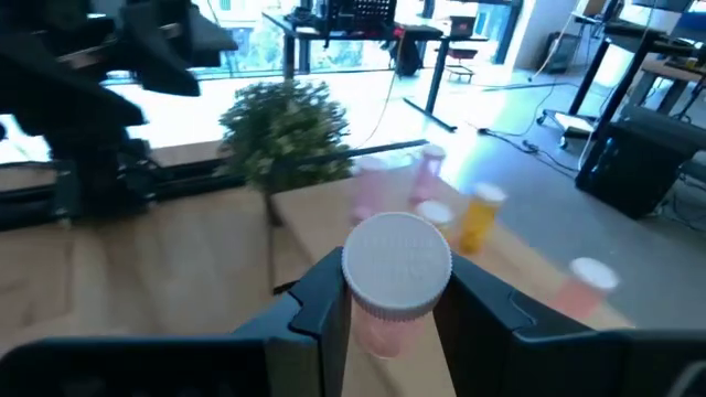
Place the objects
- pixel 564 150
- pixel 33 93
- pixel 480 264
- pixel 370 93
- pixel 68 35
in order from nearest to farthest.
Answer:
pixel 33 93 < pixel 68 35 < pixel 480 264 < pixel 564 150 < pixel 370 93

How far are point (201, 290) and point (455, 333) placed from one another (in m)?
0.421

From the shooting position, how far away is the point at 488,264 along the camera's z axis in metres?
0.315

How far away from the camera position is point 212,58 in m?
0.274

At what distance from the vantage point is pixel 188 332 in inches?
15.19

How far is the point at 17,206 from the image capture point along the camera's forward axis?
1.584 ft

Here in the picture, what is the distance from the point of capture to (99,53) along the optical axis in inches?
8.96

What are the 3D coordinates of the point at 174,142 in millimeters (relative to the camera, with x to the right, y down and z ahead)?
(-364, -111, 699)

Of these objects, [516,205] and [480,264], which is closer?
[480,264]

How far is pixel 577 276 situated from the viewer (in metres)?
0.226

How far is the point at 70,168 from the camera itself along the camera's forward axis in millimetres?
553

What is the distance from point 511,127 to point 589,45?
9.428 ft

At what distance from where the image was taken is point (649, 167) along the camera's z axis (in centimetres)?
223.4

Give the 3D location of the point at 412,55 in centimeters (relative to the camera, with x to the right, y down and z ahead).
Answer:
(55.0, -154.0, 382.3)

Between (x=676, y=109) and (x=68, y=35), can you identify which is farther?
(x=676, y=109)

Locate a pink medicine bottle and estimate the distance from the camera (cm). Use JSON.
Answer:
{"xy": [396, 276], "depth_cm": 8.2}

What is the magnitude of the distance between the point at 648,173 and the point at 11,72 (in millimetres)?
2877

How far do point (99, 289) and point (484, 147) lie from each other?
9.492 feet
